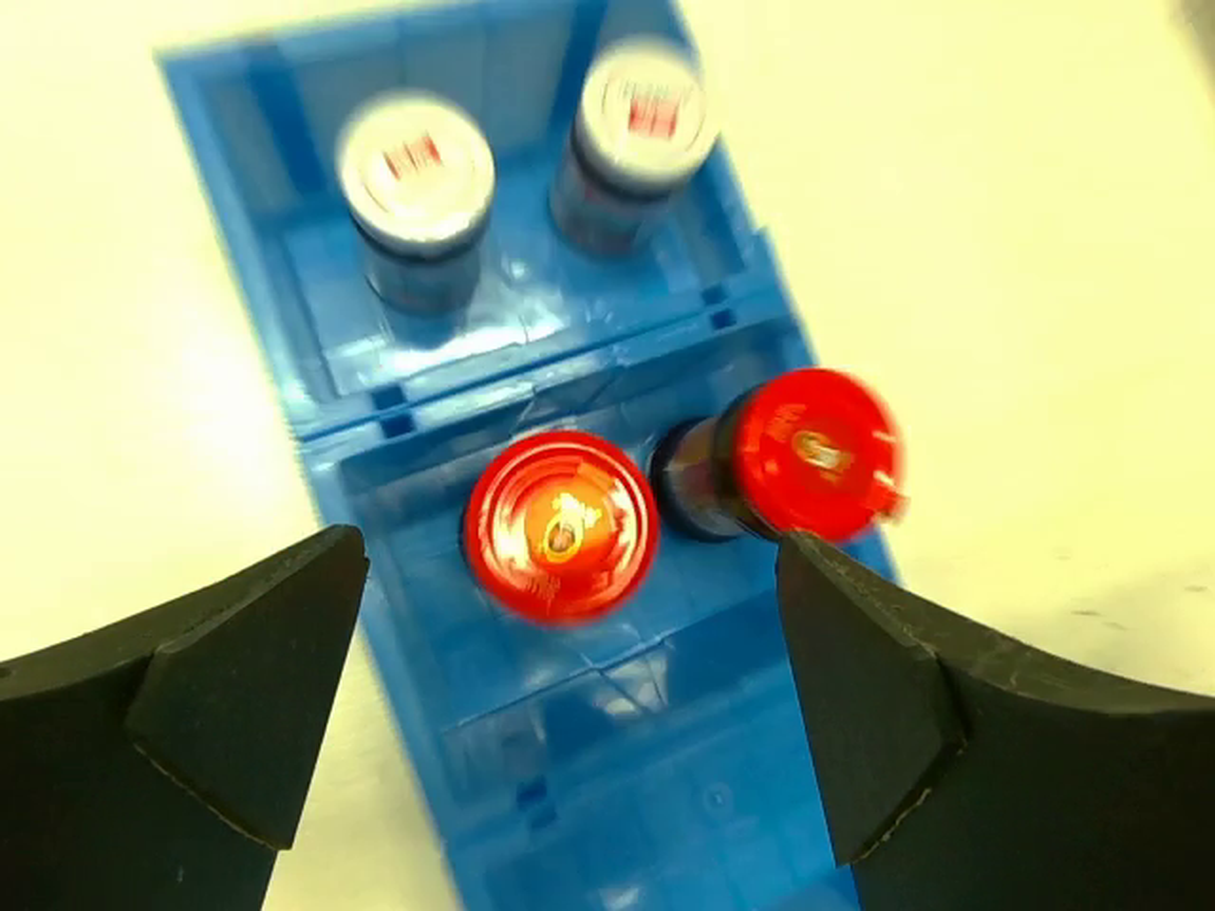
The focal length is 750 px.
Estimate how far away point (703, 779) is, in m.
0.390
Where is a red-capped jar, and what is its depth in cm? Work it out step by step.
Location: (562, 513)
Edge pixels: (494, 460), (630, 595)
Apparent span = √((630 - 494)² + (595 - 460)²) = 192 px
Actual span ≈ 6.5 cm
Distance = focal length · actual span / apparent span = 750 · 6.5 / 192 = 25.4 cm
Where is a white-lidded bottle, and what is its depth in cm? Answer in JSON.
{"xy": [414, 160], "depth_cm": 29.5}
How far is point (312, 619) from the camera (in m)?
0.125
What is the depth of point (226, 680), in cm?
9.7
